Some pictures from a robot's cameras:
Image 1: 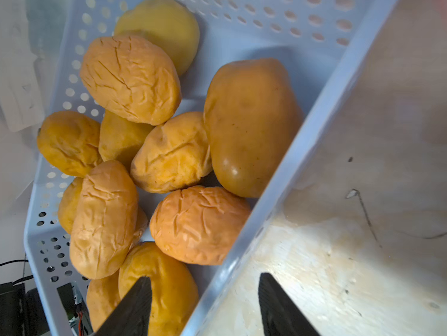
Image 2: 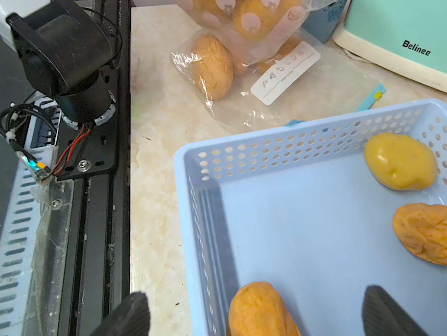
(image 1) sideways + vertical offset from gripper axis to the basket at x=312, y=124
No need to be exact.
4 cm right; 7 cm up
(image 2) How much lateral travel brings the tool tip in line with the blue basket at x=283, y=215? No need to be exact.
3 cm right
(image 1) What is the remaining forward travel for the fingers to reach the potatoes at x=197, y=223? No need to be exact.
~5 cm
